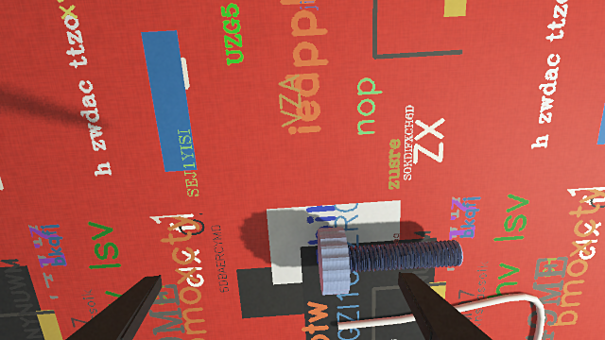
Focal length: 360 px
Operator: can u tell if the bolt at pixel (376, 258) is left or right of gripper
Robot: right
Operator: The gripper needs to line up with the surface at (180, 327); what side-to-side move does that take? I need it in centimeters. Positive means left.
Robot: 9.1
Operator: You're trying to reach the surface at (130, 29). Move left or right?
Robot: left
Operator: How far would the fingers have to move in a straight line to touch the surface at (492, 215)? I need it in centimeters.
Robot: 21.1
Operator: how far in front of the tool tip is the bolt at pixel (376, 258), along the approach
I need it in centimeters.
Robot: 9.7
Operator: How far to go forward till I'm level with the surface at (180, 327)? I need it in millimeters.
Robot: 127
